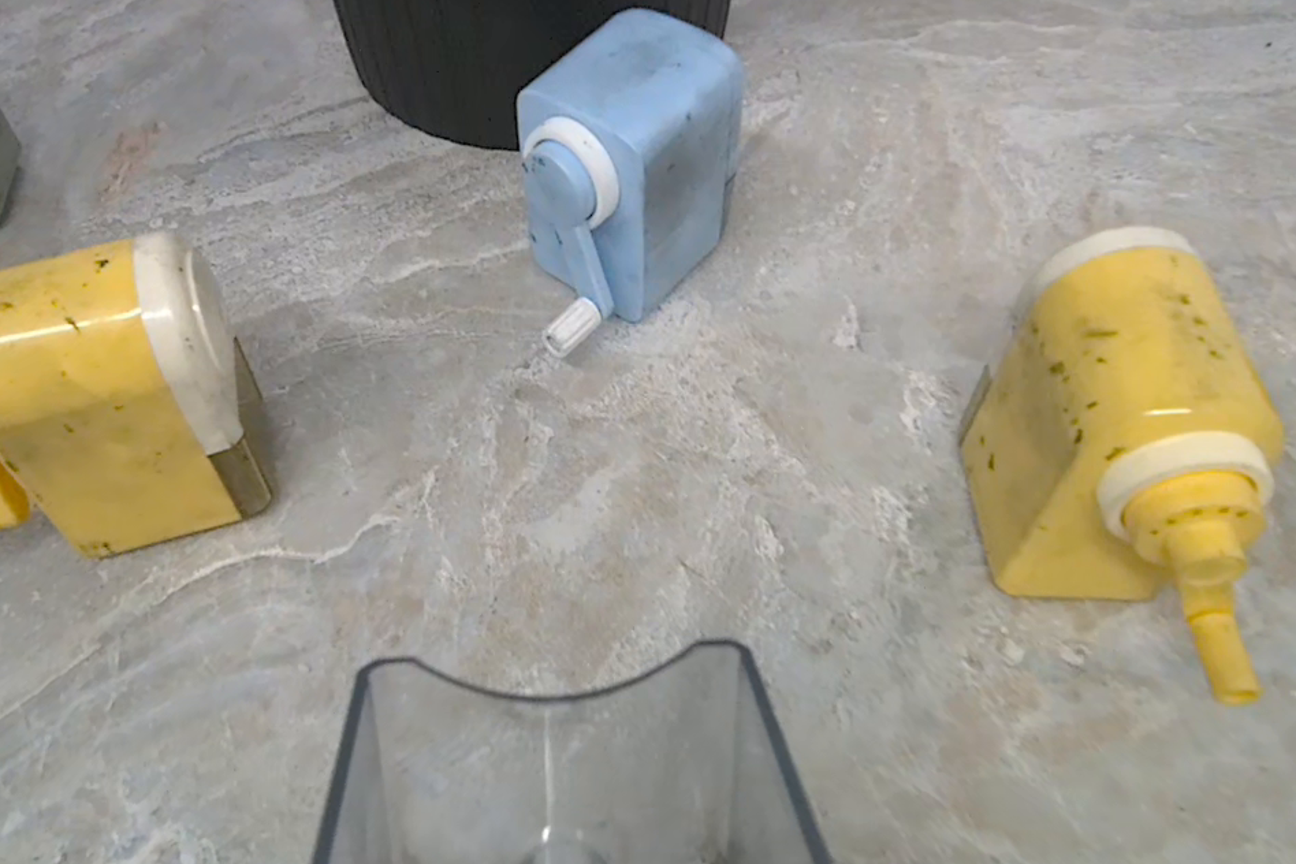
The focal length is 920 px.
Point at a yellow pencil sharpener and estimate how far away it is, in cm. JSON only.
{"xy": [71, 365], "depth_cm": 23.6}
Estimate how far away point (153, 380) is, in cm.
24.2
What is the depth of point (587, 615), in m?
0.27
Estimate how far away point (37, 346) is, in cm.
23.4
